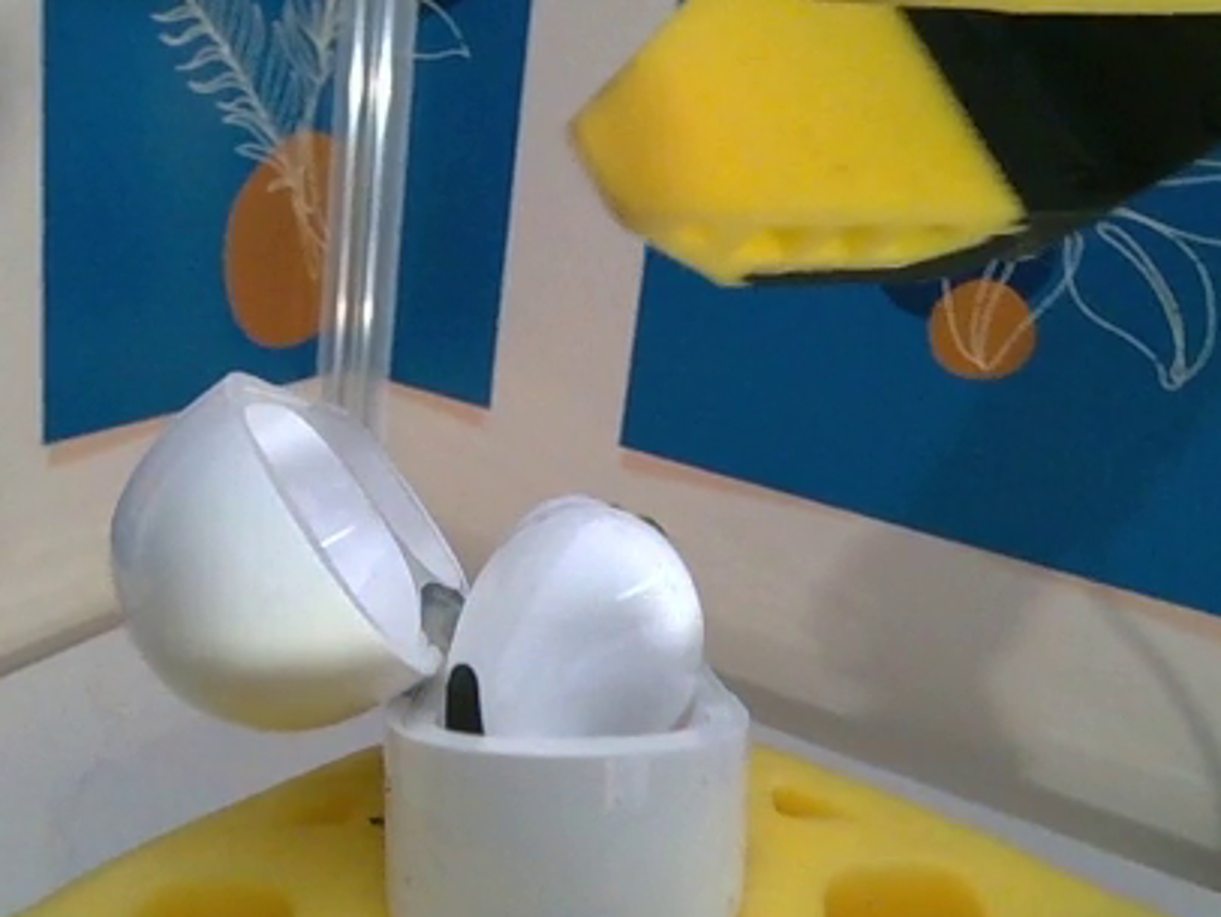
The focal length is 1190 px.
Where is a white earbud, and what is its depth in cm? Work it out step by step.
Pixel: (578, 641)
Edges: (461, 616), (702, 616)
Size in pixels = 702 - 461 = 241 px
Actual size ≈ 1.4 cm
Distance from the camera = focal length * actual size / size in pixels = 1190 * 1.4 / 241 = 6.9 cm
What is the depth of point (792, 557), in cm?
79.4
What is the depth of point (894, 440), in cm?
74.6
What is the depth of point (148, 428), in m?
0.80
